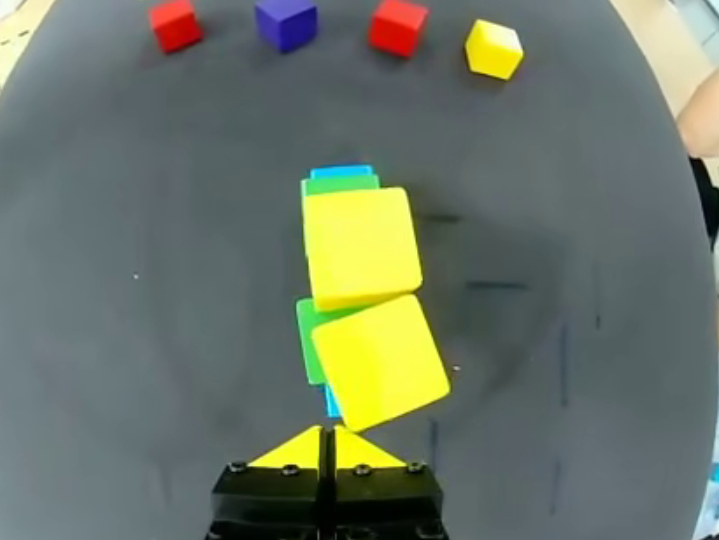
Taking depth into account, what's the distance between the loose yellow cube at (x=493, y=46) and pixel (x=539, y=155)? Measure in centimetres. Answer in a sentence. Answer: I get 8.0 cm.
distance from camera to pixel (x=246, y=446)? Measure in centimetres. Answer in a sentence. Answer: It's 16.4 cm away.
Give the depth of the loose yellow cube at (x=493, y=46) relative to the camera. Measure in centimetres. Tell me briefly. Answer: Depth: 20.4 cm.
depth from camera for pixel (x=437, y=388)
Measure in centimetres. Tell me briefly. Answer: 9.5 cm or so.
I need to know if pixel (x=539, y=155) is closer than 10 cm to the camera. Answer: No.
Is it the case that pixel (x=541, y=37) lies farther from the camera than pixel (x=598, y=355)? Answer: Yes.
